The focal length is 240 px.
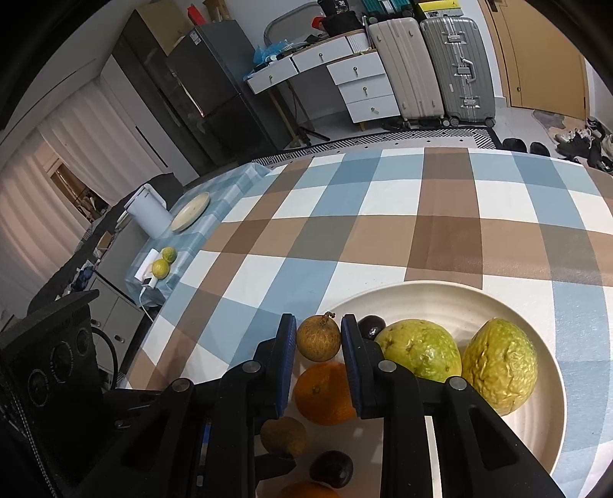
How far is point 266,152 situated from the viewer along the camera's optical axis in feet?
6.64

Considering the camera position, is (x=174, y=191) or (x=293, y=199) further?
(x=174, y=191)

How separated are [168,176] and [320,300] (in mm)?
1881

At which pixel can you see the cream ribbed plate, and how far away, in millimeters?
(440, 298), 144 millimeters

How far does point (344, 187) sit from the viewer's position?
310mm

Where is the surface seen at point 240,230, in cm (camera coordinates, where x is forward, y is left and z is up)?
(36.0, 12.3, 5.6)

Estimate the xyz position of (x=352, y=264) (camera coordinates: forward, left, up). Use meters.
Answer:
(0.223, -0.033, 0.000)

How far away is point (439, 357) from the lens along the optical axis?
10.0 centimetres

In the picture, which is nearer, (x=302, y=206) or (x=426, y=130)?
(x=302, y=206)

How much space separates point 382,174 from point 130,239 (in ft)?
4.18

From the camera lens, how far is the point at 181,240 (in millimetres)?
709

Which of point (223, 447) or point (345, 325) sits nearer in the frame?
point (223, 447)

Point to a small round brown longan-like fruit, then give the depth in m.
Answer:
(318, 342), 0.117 m

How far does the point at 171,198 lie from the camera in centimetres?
133.5

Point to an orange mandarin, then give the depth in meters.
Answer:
[324, 394], 0.121 meters

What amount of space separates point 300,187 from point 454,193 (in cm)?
23.3

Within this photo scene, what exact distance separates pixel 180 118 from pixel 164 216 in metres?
1.98

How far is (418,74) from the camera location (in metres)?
1.01

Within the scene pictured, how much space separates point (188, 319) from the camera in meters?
0.28

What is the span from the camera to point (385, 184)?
277mm
